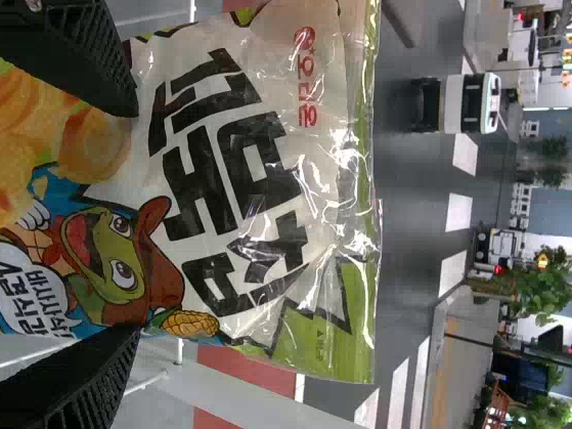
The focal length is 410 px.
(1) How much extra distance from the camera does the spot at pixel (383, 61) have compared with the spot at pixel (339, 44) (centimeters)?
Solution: 277.6 cm.
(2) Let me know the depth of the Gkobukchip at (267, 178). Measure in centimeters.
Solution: 15.5 cm.
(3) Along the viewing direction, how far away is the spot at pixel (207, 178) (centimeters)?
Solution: 15.9 cm.
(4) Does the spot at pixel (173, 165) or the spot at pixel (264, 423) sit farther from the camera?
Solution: The spot at pixel (264, 423).
